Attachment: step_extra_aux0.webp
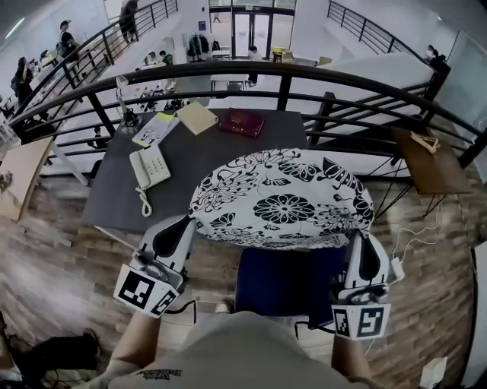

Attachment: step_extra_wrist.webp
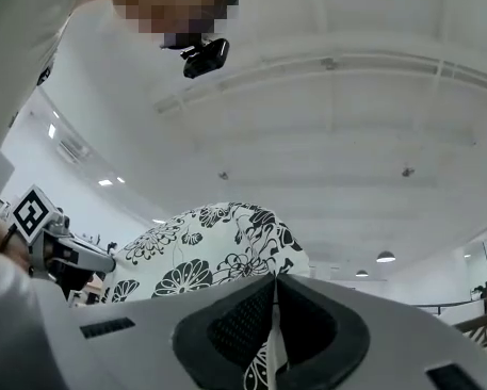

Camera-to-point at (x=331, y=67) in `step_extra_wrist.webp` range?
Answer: approximately 1.43 metres
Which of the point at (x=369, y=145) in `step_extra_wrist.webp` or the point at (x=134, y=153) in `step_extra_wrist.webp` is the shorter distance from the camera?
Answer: the point at (x=369, y=145) in `step_extra_wrist.webp`
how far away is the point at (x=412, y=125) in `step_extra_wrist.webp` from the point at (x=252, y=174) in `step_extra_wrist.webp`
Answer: approximately 3.36 metres
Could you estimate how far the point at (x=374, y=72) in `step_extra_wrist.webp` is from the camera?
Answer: approximately 1.23 metres
